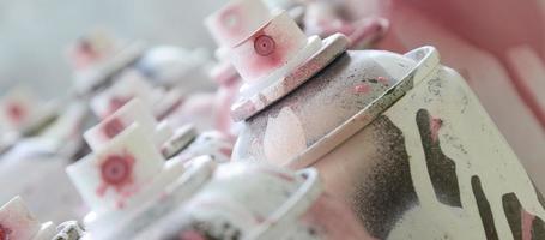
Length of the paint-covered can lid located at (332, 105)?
Tip to tip, the paint-covered can lid located at (332, 105) measures about 6.2 centimeters.
